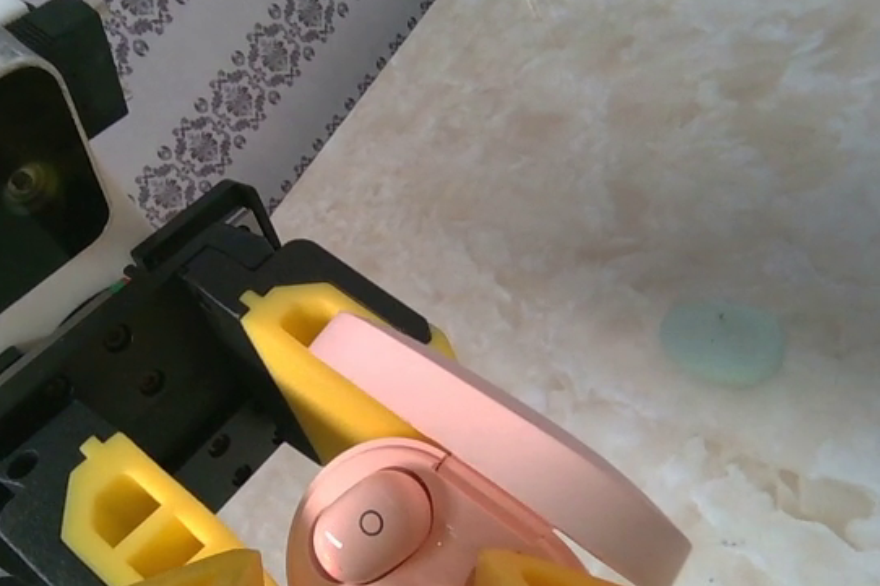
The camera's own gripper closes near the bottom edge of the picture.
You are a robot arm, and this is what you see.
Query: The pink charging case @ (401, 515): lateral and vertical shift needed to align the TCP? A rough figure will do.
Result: 5 mm to the right, then 3 mm up
